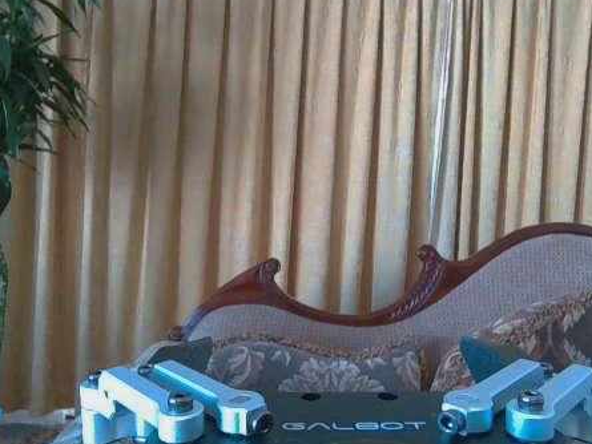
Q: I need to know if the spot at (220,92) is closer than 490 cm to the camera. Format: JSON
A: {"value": true}
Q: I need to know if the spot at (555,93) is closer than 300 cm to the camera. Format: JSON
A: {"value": true}
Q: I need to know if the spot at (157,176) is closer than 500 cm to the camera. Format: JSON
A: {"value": true}
